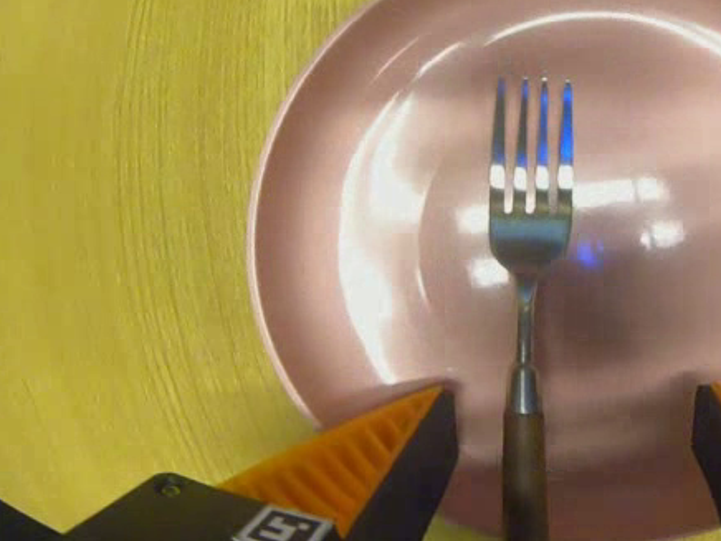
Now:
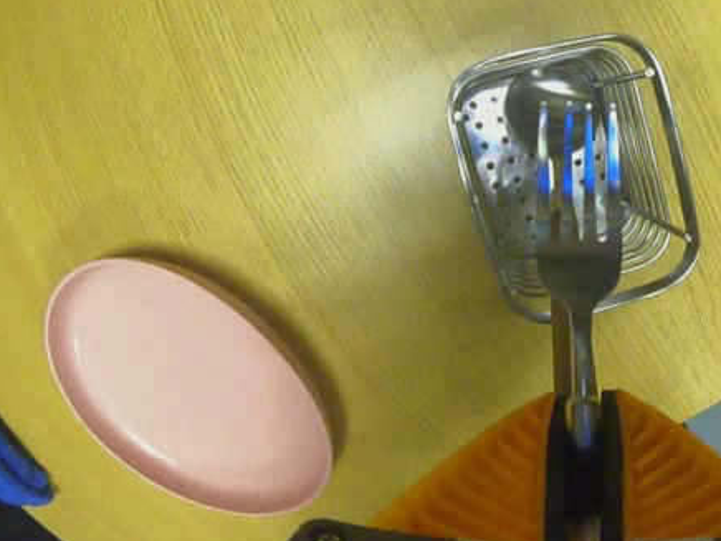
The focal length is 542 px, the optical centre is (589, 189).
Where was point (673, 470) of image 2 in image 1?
on the gripper
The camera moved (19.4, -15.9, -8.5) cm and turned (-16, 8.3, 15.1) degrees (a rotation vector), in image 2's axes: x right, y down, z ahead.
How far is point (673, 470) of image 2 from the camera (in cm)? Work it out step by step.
Match in image 1: it moves with the camera, so can't triangulate
Depth ≈ 10.0 cm
